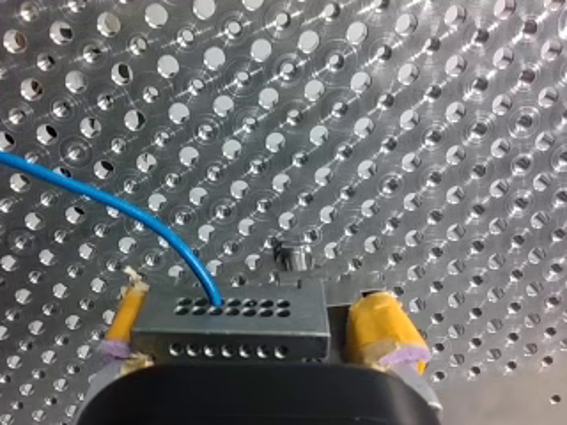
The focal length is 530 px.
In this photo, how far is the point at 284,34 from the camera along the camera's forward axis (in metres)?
0.224

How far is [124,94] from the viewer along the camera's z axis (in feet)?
0.755

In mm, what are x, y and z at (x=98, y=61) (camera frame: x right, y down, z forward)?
(-78, -64, 224)

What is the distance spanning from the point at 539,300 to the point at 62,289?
0.249 metres

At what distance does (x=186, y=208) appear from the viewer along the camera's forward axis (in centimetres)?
25.4

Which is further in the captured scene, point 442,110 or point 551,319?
point 551,319

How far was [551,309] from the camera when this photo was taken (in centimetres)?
29.1

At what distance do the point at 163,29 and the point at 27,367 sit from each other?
0.197 meters

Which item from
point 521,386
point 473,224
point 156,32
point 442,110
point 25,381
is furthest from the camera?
point 521,386

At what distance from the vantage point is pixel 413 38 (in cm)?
22.8

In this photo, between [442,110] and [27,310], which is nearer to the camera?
[442,110]

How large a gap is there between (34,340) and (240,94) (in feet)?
0.569

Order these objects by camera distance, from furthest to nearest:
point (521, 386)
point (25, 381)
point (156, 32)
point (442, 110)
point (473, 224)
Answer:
point (521, 386) → point (25, 381) → point (473, 224) → point (442, 110) → point (156, 32)

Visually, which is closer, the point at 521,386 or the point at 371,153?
the point at 371,153

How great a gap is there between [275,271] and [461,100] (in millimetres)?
118

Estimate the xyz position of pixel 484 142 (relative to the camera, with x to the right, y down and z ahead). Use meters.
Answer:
(0.091, -0.032, 0.250)

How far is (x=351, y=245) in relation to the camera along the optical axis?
0.878 feet

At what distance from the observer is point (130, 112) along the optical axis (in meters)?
0.233

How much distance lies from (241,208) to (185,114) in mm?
52

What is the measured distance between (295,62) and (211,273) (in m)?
0.111

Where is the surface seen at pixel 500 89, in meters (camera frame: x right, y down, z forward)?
(0.094, -0.053, 0.240)

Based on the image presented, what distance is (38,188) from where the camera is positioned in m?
0.245

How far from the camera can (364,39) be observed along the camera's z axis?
227mm
